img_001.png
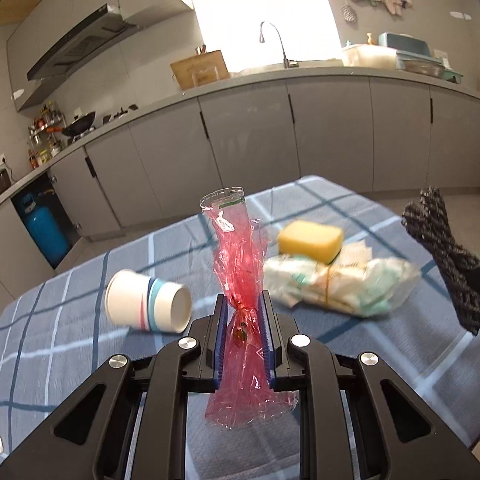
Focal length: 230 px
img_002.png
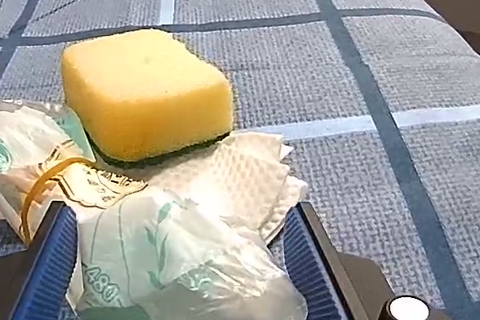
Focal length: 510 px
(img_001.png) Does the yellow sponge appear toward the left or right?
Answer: right
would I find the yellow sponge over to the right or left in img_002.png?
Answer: left
